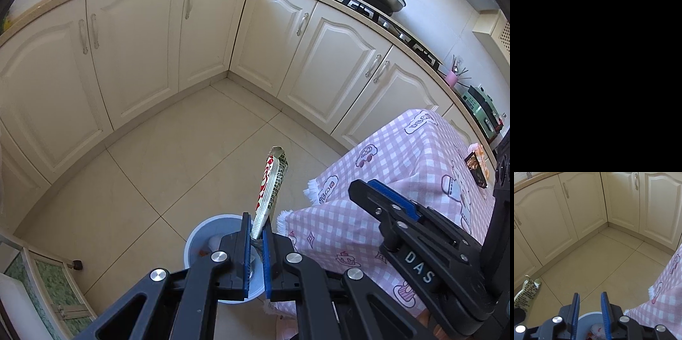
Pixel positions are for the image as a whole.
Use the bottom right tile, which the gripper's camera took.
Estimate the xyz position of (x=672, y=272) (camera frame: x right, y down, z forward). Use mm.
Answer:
(197, 37, 271)

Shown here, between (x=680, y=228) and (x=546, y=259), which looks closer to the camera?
(x=680, y=228)

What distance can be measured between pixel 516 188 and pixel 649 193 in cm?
95.0

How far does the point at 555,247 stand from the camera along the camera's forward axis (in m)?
1.03

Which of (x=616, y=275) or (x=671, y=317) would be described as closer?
(x=671, y=317)

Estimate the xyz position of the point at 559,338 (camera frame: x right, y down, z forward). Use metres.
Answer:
(-0.023, 0.051, 0.059)

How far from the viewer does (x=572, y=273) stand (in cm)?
101.8

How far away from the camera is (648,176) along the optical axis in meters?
0.71

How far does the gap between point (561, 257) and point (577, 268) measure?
22.3 centimetres

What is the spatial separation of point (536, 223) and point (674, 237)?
3.607ft

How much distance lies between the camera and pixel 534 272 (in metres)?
0.97

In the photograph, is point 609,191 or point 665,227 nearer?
point 665,227

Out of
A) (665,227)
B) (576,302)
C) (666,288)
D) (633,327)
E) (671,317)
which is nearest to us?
(633,327)

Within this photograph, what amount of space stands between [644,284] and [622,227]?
2.246 feet

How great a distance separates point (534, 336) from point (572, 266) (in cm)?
103.3

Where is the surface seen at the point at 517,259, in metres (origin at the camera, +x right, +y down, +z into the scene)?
(-0.625, 0.019, 0.804)

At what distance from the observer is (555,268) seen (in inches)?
42.53

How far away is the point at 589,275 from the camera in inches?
38.53

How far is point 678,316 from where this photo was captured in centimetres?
11.6

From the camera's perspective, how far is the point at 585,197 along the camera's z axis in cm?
101.0

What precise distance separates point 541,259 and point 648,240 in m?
1.01

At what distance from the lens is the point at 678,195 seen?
2.065 feet

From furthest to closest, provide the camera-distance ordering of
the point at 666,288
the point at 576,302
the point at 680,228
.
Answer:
1. the point at 680,228
2. the point at 666,288
3. the point at 576,302
